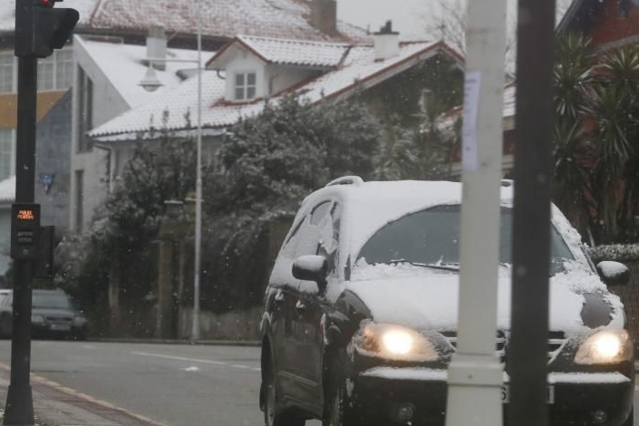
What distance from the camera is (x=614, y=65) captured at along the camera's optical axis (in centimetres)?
3603

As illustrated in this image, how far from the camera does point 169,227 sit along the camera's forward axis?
174 ft

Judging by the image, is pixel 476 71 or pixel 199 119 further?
pixel 199 119

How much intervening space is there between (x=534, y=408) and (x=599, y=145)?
3095cm

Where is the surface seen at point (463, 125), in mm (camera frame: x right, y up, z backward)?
(526, 319, -6417)

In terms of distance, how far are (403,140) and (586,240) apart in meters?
13.2

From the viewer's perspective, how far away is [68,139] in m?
73.6

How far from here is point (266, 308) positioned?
543 inches

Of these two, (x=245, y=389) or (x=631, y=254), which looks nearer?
(x=245, y=389)

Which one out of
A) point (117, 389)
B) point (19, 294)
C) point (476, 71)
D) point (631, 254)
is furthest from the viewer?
point (631, 254)

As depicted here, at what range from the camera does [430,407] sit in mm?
10755

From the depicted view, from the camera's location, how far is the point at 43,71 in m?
76.3

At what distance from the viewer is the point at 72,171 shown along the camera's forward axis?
72339 mm

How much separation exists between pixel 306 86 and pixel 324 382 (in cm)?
4947

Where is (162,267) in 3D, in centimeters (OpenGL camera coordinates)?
(-480, -168, -5402)

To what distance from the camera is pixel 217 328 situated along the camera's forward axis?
51.0 metres

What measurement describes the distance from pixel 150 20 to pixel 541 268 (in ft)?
243

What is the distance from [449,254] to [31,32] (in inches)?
124

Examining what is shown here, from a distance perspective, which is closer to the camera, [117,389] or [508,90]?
[117,389]

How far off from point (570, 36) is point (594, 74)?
1080 millimetres

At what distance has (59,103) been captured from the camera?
73.6m

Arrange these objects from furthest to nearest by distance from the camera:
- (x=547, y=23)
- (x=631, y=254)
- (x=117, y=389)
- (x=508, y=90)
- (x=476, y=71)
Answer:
(x=508, y=90) > (x=631, y=254) > (x=117, y=389) > (x=476, y=71) > (x=547, y=23)

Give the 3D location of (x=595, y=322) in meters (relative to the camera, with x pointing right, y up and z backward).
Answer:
(1.73, -0.69, -11.00)
